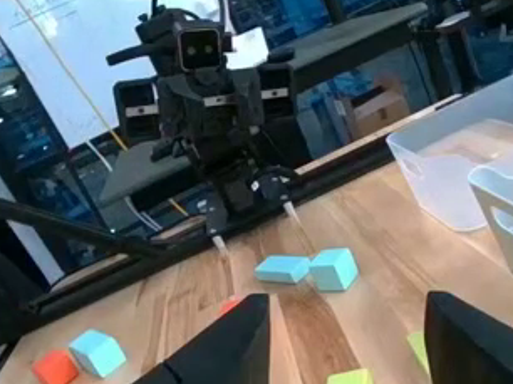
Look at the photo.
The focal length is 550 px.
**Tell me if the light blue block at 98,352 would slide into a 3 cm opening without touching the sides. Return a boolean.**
false

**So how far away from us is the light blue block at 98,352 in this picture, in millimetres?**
553 mm

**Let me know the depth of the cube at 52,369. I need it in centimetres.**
56.7 cm

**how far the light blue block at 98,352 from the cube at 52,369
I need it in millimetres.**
59 mm

